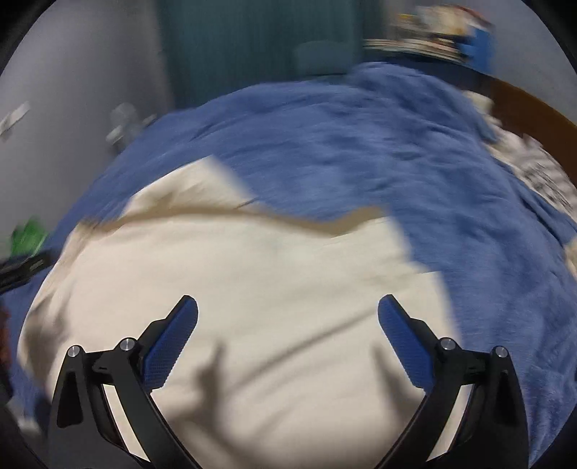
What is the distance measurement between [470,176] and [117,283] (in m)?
0.61

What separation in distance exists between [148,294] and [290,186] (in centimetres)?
32.2

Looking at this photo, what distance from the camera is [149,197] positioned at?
0.894 ft

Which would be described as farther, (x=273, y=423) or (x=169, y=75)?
(x=169, y=75)

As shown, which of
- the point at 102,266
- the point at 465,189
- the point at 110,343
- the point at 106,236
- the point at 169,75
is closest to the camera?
the point at 110,343

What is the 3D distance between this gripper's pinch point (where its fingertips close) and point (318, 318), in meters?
0.04

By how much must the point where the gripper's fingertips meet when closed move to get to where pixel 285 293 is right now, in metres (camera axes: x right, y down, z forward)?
(-0.004, 0.006, 0.039)

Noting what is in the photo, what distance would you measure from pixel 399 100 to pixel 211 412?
0.90 m

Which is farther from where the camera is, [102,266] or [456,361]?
[102,266]

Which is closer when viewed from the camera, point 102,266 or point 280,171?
point 102,266

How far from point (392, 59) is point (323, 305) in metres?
1.73

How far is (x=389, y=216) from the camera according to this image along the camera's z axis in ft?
1.10

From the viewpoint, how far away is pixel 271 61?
5.512 feet

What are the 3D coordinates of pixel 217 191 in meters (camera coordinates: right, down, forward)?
(-0.085, -0.055, 0.254)

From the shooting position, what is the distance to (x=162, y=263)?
0.628 ft

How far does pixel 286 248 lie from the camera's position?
19.8 cm

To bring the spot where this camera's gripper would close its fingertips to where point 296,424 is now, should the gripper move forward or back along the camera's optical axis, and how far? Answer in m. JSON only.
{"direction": "back", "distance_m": 0.025}

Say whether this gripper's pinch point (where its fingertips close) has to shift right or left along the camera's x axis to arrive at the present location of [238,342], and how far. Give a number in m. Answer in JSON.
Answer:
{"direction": "left", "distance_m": 0.036}

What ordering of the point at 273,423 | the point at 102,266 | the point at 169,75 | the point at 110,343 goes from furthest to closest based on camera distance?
the point at 169,75, the point at 102,266, the point at 110,343, the point at 273,423

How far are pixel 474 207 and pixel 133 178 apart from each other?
82.3cm

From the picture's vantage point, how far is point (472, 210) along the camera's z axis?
30.5 centimetres

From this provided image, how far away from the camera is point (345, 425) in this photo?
0.315 ft

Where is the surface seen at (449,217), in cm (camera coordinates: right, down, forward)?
(28.3, -3.7, 31.8)

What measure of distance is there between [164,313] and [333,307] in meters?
0.14

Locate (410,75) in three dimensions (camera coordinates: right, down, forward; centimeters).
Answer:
(44.8, -59.7, 56.5)

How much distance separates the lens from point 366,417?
0.320 ft

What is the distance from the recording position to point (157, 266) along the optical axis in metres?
0.19
